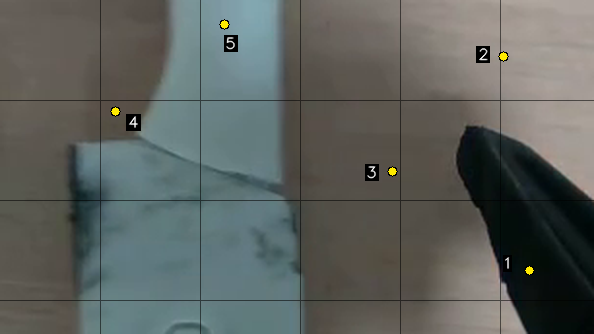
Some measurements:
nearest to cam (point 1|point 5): Point 1.
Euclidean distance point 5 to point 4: 3.8cm.
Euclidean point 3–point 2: 4.3cm.
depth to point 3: 16.4cm.
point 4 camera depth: 15.1cm.
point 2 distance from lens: 17.4cm.
